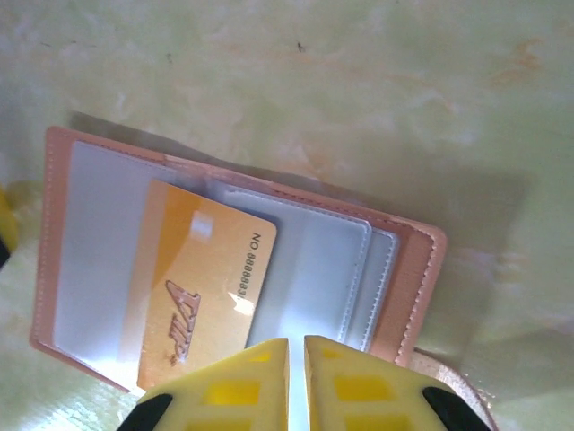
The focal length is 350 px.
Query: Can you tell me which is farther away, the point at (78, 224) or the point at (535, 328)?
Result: point at (78, 224)
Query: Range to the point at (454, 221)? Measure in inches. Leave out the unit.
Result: 4.2
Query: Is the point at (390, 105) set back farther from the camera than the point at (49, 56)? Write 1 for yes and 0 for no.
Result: 0
